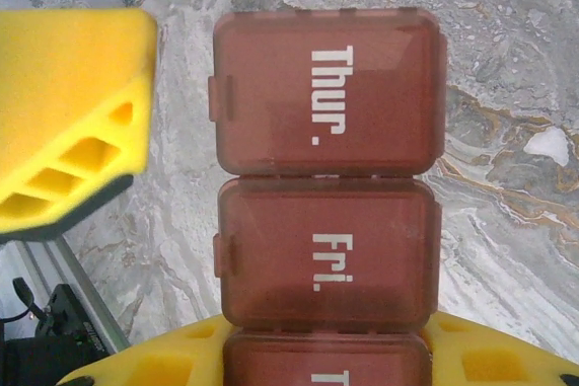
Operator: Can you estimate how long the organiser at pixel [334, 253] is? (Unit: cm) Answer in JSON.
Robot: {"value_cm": 4.0}
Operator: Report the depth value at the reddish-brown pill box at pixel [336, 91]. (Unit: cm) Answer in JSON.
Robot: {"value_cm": 6.6}
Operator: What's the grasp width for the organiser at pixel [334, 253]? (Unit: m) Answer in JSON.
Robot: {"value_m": 0.027}
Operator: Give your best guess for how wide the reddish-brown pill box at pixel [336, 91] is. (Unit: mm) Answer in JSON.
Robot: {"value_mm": 27}
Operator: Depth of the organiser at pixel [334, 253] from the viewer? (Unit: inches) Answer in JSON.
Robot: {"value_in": 2.7}
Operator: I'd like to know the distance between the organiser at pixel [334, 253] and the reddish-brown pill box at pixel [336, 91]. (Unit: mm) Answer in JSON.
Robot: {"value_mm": 28}
